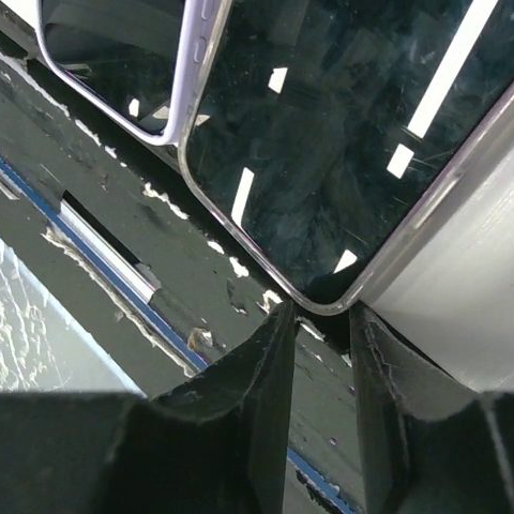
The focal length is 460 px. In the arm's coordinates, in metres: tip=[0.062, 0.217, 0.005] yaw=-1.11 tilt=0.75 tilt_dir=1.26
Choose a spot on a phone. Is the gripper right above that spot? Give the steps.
Phone: pixel (123, 47)
Spot straight below the gripper: (322, 310)
Error right in the picture ~ -0.065 m
Error up in the picture ~ 0.078 m
Picture right, in the arm's axes = (cos(yaw), sin(yaw)) = (cos(-1.11), sin(-1.11)) = (0.445, -0.896)
Picture up, in the arm's axes = (-sin(yaw), cos(yaw)) = (0.896, 0.445)
Move = error right * picture right + error up * picture up = -0.065 * (0.445, -0.896) + 0.078 * (0.896, 0.445) = (0.041, 0.093) m
Goal = tip + move = (0.062, 0.217) + (0.041, 0.093) = (0.103, 0.310) m
Distance to move = sqrt(0.041**2 + 0.093**2) = 0.102 m
Lined up (within 0.02 m)? 0.102 >= 0.02, so no
